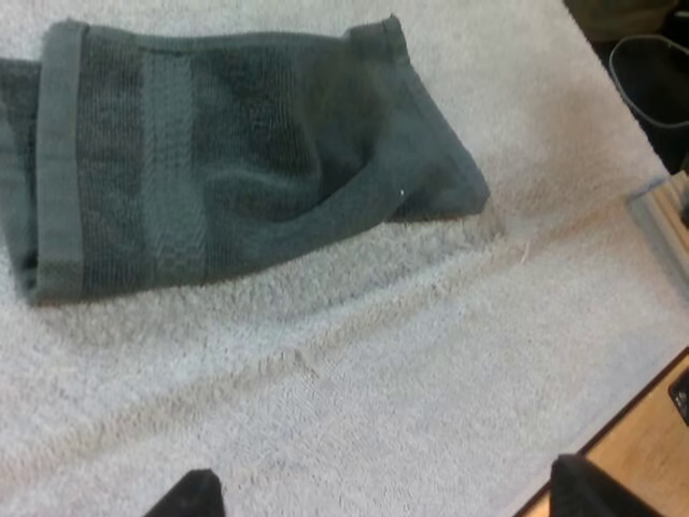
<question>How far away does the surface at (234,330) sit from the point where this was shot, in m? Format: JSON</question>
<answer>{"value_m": 0.313}</answer>
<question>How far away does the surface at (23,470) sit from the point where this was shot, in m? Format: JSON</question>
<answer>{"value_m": 0.251}</answer>
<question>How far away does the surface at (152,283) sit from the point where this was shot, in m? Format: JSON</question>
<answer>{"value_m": 0.298}</answer>
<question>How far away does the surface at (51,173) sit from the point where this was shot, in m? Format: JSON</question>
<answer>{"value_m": 0.289}</answer>
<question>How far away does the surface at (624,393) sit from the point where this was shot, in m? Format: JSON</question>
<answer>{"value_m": 0.449}</answer>
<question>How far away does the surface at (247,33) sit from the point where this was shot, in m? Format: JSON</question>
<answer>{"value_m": 0.371}</answer>
